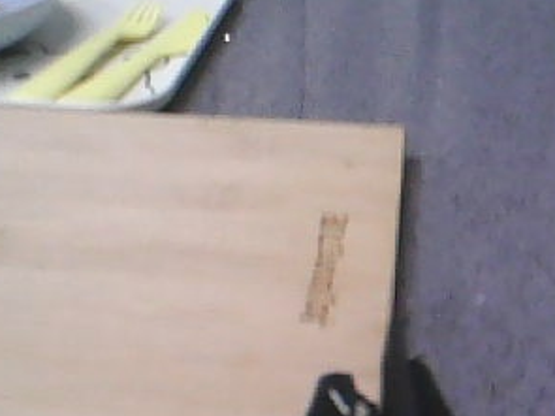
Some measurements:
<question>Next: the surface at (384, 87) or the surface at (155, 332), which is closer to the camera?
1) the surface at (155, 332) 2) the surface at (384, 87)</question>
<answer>1) the surface at (155, 332)</answer>
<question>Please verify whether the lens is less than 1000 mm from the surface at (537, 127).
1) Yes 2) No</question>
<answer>1) Yes</answer>
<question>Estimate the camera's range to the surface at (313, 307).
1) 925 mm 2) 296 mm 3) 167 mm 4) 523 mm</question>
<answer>2) 296 mm</answer>
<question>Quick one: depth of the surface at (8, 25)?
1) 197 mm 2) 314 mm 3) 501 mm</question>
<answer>3) 501 mm</answer>
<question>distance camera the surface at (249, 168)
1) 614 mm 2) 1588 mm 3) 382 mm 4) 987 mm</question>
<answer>3) 382 mm</answer>
